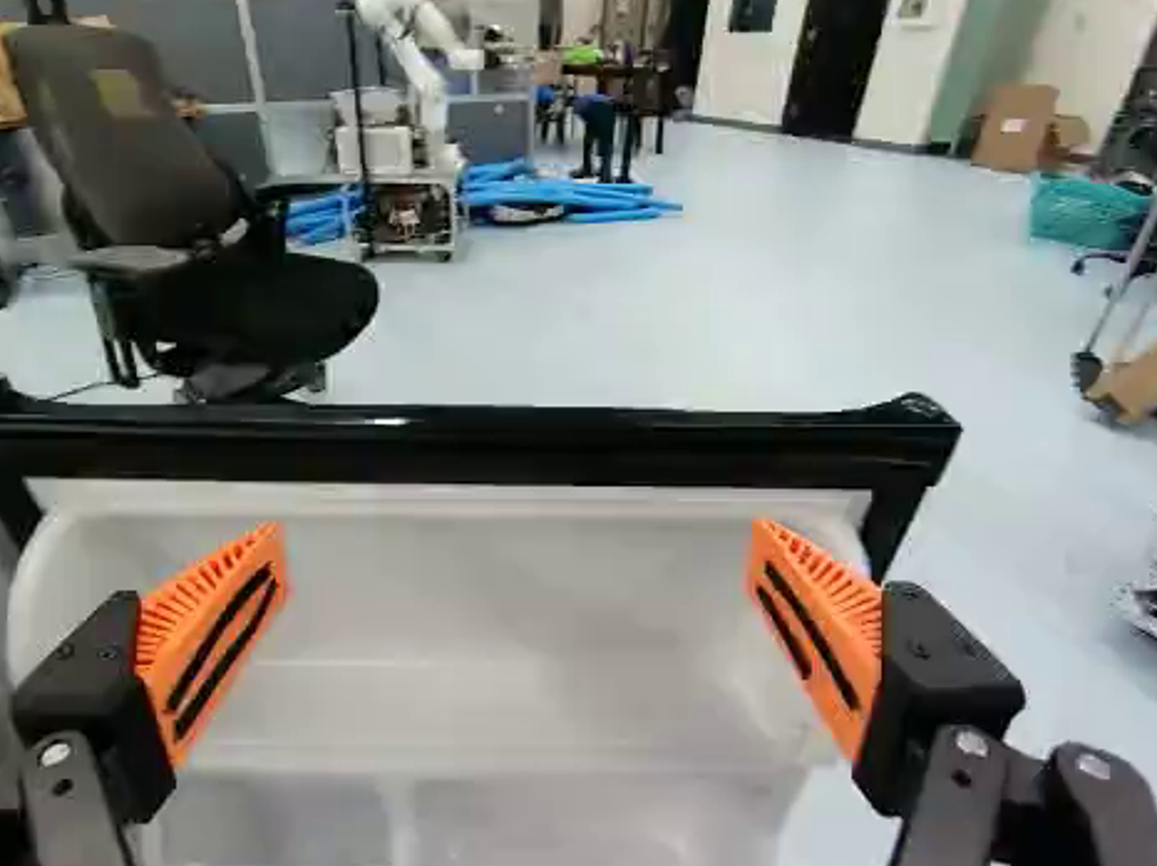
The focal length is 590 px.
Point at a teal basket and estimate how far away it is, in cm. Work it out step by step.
Pixel: (1088, 209)
Edge pixels: (1077, 246), (1093, 181)
Size in pixels = sqrt((1093 - 1077)^2 + (246 - 181)^2) = 67 px
Actual size ≈ 34.5 cm
Depth = focal length * actual size / size in pixels = 590 * 34.5 / 67 = 303.8 cm
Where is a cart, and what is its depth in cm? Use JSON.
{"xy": [413, 214], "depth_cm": 295.2}
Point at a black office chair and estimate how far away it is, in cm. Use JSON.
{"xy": [142, 132], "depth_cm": 125.4}
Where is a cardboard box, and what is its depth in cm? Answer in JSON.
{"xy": [1011, 127], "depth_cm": 504.7}
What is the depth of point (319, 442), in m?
0.270
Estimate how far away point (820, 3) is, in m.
6.311
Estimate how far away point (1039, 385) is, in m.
1.974
